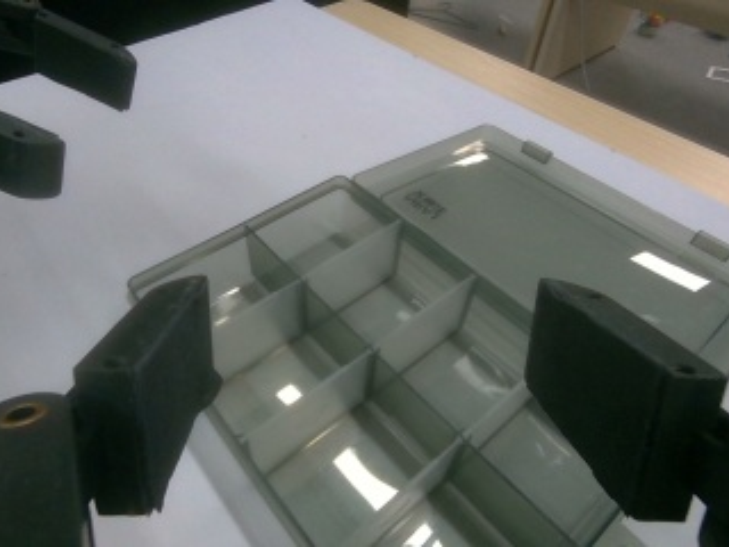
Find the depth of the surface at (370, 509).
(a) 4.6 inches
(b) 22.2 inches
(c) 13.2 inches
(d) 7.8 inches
d
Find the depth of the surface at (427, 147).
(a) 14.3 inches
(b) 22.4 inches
a
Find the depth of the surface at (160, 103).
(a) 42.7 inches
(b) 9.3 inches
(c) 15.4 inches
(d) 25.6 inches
c
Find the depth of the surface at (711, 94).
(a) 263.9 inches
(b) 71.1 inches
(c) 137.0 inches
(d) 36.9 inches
b
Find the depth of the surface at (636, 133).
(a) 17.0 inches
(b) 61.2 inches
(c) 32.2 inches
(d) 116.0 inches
a
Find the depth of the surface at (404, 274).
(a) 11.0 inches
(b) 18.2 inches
a
